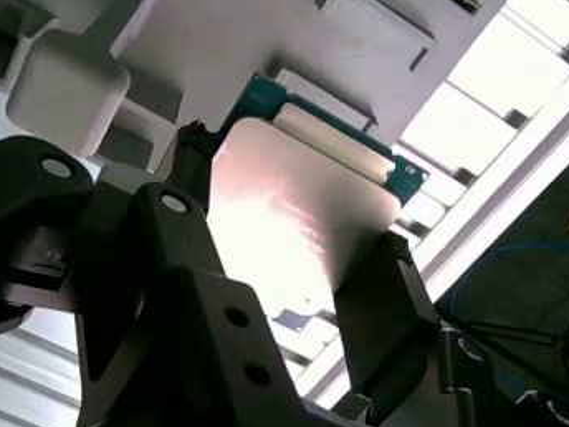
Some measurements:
Estimate the camera's range to point (157,93).
12.6 inches
point (500,139) or the cpu seen at (285,220) nearer to camera
the cpu seen at (285,220)
Point (243,257) or point (541,371): which one is nearer the camera?
point (243,257)
Can you tell how far point (354,85) is from the camera?
13.1 inches
Work out how far point (361,325) is from the camera's viewpoint.
5.8 inches
What is the distance between the cpu seen at (285,220) and point (361,325), measured point to point?
1.2 inches
What depth would a depth sensor at the camera report for point (325,139)?
6.0 inches
